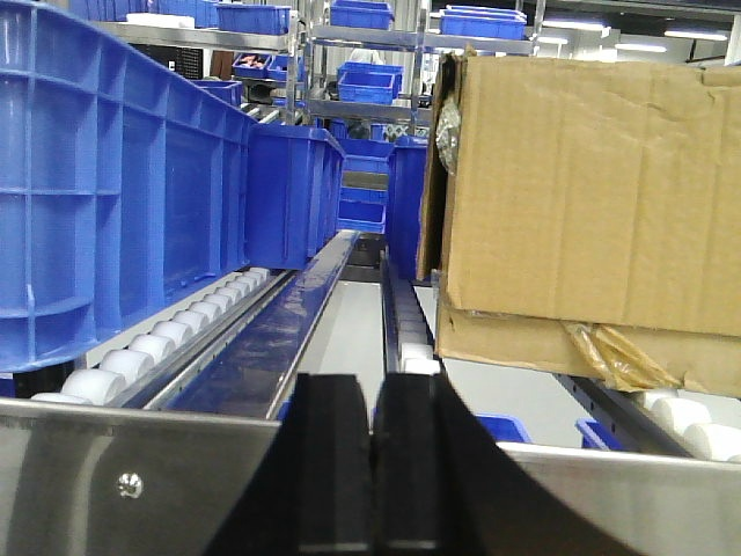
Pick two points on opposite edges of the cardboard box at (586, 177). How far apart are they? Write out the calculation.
True size ≈ 18.5 cm
Endpoints: (577, 373), (592, 62)
Size in the image = √((592 − 577)² + (373 − 62)²) = 311 px
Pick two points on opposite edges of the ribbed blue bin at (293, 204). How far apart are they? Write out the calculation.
True size ≈ 16.4 cm
Endpoints: (290, 267), (297, 126)
Size in the image = √((297 − 290)² + (267 − 126)²) = 141 px
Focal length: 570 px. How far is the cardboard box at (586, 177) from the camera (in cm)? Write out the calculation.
Distance = focal length × true size / size in the image = 570 × 18.5 / 311 = 33.9 cm
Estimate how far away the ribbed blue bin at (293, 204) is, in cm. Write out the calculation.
Distance = focal length × true size / size in the image = 570 × 16.4 / 141 = 66.3 cm
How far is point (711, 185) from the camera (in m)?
0.33
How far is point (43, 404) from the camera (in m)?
0.19
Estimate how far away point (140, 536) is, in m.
0.21
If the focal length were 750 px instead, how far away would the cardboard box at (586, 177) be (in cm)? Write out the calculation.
Distance = focal length × true size / size in the image = 750 × 18.5 / 311 = 44.6 cm
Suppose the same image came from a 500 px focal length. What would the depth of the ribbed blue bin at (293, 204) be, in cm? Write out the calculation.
Distance = focal length × true size / size in the image = 500 × 16.4 / 141 = 58.2 cm
